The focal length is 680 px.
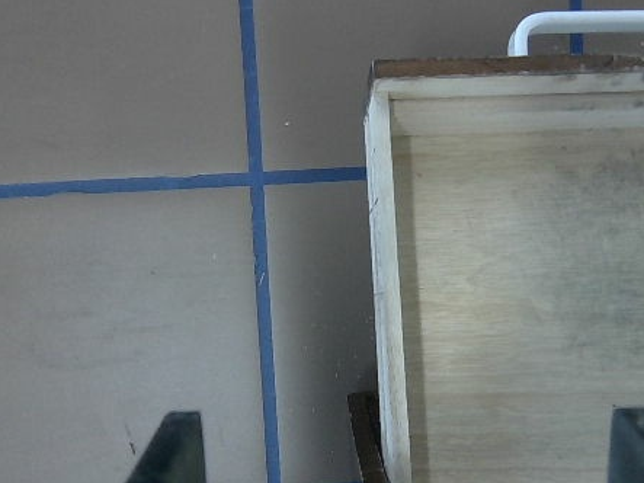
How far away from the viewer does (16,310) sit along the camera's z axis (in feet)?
1.628

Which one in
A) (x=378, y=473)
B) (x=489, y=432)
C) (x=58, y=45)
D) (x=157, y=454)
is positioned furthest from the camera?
(x=58, y=45)

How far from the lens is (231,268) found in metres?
0.496

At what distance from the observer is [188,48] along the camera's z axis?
0.487 m

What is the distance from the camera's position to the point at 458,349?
0.380 metres

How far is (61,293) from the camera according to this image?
0.496 m

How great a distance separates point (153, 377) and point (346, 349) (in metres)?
0.142

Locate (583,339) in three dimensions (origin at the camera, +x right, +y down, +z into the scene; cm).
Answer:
(14.9, 5.6, 38.0)

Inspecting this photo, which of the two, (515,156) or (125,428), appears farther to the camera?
(125,428)

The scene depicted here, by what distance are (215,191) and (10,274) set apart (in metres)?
0.157

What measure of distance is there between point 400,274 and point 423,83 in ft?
0.356

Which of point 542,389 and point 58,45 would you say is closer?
point 542,389

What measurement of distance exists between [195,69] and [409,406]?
0.278m

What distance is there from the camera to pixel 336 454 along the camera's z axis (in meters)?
0.504

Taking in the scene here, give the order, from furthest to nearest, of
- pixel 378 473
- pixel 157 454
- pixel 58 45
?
pixel 58 45 → pixel 378 473 → pixel 157 454

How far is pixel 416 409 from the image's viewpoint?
14.81 inches

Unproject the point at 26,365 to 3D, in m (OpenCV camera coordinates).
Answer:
(-0.212, 0.090, 0.498)

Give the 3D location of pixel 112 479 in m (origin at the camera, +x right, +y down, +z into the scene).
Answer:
(-0.153, 0.174, 0.503)

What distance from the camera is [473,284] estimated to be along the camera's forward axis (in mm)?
384

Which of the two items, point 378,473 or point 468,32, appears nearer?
point 378,473

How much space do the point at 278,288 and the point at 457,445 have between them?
18.1 cm

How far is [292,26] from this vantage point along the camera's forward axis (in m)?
0.487

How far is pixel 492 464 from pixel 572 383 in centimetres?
6.5
